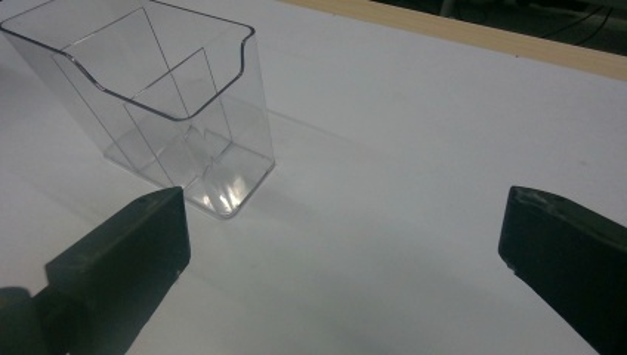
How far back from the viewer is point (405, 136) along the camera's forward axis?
0.255m

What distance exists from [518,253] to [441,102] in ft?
0.738

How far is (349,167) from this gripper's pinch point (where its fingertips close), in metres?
0.126

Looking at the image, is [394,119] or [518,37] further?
[518,37]

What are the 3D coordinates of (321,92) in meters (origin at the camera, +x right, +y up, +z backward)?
(0.008, 0.077, -0.293)

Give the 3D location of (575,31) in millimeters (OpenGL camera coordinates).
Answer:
(1163, 642, -1412)

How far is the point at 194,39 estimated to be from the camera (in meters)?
0.189

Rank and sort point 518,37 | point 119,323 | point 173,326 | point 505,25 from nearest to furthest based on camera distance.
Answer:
point 119,323, point 173,326, point 518,37, point 505,25

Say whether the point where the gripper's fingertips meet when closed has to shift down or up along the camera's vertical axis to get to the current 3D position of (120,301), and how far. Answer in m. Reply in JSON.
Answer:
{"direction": "down", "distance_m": 0.018}

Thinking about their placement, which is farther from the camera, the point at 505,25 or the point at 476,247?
the point at 505,25

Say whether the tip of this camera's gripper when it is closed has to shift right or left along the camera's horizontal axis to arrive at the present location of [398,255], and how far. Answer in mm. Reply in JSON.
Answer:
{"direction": "right", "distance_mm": 43}

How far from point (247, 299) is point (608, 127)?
0.990ft

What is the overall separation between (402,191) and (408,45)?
0.193 m

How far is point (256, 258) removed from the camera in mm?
194

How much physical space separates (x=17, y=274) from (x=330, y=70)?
0.922 ft

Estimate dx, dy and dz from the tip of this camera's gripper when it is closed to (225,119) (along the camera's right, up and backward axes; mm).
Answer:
(-54, 36, -52)

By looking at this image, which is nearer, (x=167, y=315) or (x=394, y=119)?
(x=167, y=315)

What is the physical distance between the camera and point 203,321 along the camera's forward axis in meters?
0.172

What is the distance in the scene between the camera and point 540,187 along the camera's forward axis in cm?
22.1

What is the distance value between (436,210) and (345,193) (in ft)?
0.201

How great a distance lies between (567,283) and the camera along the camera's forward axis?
0.226 feet

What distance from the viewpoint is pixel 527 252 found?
7.7 cm

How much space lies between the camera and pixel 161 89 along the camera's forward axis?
0.573 feet

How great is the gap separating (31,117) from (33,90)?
46mm

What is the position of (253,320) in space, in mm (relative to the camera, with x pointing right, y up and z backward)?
(-32, -77, -172)

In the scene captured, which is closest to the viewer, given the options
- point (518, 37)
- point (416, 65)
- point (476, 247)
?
point (476, 247)

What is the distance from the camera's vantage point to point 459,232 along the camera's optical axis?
20.1 centimetres
